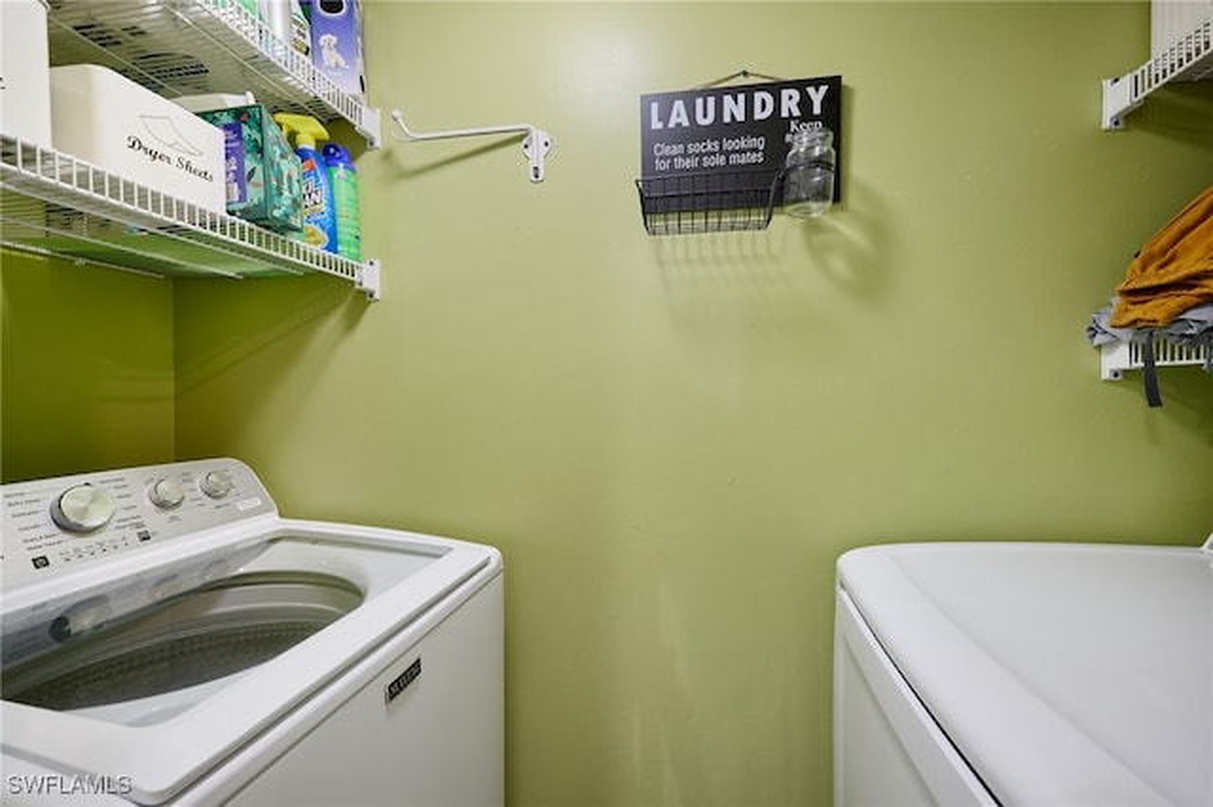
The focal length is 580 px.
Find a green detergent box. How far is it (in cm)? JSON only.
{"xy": [258, 169], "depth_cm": 91.5}
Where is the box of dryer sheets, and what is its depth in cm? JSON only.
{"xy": [137, 135], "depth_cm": 78.3}
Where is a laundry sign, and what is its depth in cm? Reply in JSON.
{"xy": [734, 125], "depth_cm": 110.2}
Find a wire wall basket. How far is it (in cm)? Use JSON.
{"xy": [709, 201], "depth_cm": 110.8}
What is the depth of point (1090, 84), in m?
1.045
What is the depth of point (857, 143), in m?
1.092
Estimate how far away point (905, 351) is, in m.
1.102
